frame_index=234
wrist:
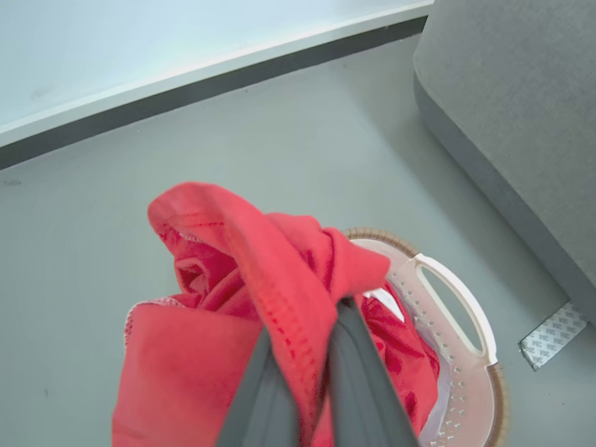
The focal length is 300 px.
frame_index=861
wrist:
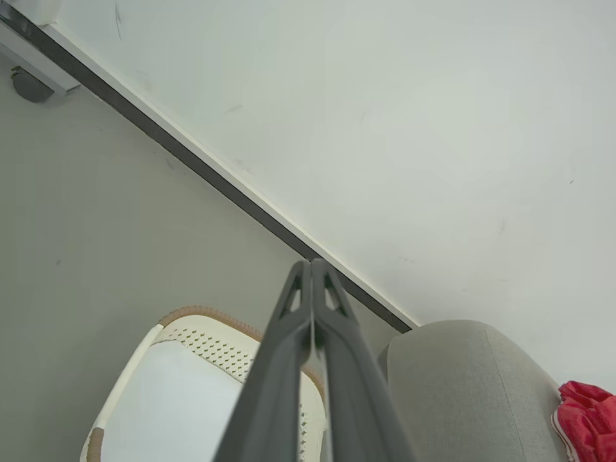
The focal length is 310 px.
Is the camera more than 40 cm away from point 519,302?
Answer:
yes
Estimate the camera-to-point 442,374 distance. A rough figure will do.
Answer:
about 58 cm
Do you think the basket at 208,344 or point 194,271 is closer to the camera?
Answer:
the basket at 208,344
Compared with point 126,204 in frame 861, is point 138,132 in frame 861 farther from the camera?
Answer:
yes
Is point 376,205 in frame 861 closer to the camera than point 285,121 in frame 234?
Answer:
no
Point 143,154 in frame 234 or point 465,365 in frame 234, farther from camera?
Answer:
point 143,154 in frame 234
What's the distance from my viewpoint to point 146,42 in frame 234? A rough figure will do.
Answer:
about 47 cm
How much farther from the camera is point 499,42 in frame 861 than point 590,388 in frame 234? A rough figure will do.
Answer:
16 cm
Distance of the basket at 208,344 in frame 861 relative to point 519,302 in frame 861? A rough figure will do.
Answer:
about 86 cm
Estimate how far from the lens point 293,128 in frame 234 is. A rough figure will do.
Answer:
about 56 cm
